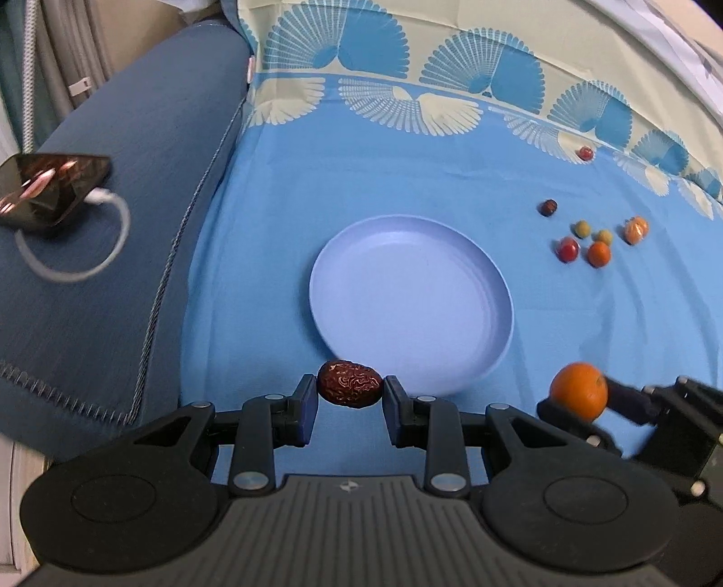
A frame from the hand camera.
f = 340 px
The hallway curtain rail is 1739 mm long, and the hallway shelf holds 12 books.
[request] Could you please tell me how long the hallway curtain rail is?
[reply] 1739 mm
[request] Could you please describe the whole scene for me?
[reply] A black gripper is holding a dark, shiny reddish-brown object above a blue cloth with a fan-like pattern along its far edge. A round, pale-lavender plate lies on the cloth, with several small round objects in red, orange and other colours to the right. On the left is a dark blue padded surface with a phone-like device and a white cable on it.
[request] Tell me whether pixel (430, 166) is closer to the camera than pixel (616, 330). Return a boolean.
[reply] False
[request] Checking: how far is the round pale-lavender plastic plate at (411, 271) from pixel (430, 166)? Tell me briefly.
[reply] Just about 20.4 cm.
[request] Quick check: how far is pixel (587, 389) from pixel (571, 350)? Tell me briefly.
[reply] About 19.9 cm.
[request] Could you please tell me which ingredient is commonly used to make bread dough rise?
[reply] Yeast
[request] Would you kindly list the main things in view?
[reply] Plate, patterned blue cloth, small round objects, phone-like device, white cable, black gripper
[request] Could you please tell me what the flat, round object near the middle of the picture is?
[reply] A plate
